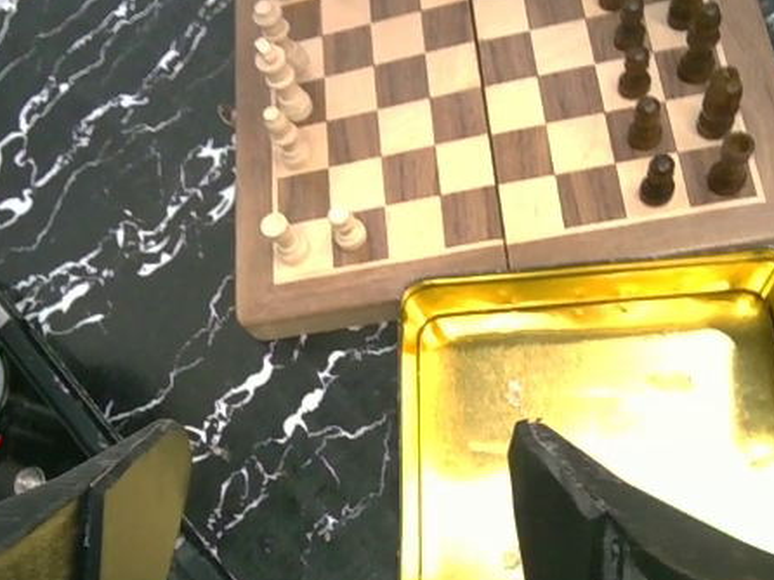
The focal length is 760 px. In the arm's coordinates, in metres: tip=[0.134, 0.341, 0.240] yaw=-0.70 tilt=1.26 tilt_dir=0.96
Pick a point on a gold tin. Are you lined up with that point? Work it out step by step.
Gold tin: at (644, 351)
Where the gripper would land if lowered straight down: (492, 556)
Offset right in the picture ≈ 0.079 m
Offset up in the picture ≈ 0.091 m
Picture right, in the arm's axes = (cos(yaw), sin(yaw)) = (cos(-0.70), sin(-0.70)) = (0.765, -0.644)
Picture up, in the arm's axes = (-sin(yaw), cos(yaw)) = (0.644, 0.765)
Move = offset right × picture right + offset up × picture up = 0.079 × (0.765, -0.644) + 0.091 × (0.644, 0.765) = (0.119, 0.019) m
Goal = tip + move = (0.134, 0.341) + (0.119, 0.019) = (0.253, 0.360) m
Length of the move = √(0.119² + 0.019²) = 0.121 m
Lined up (within 0.02 m)? 0.121 ≥ 0.02, so no
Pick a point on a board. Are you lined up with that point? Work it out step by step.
Board: at (465, 125)
Where the gripper would land if lowered straight down: (492, 556)
Offset right in the picture ≈ 0.004 m
Offset up in the picture ≈ 0.218 m
Picture right, in the arm's axes = (cos(yaw), sin(yaw)) = (cos(-0.70), sin(-0.70)) = (0.765, -0.644)
Picture up, in the arm's axes = (-sin(yaw), cos(yaw)) = (0.644, 0.765)
Move = offset right × picture right + offset up × picture up = 0.004 × (0.765, -0.644) + 0.218 × (0.644, 0.765) = (0.143, 0.164) m
Goal = tip + move = (0.134, 0.341) + (0.143, 0.164) = (0.277, 0.505) m
Length of the move = √(0.143² + 0.164²) = 0.218 m
Lined up (within 0.02 m)? 0.218 ≥ 0.02, so no
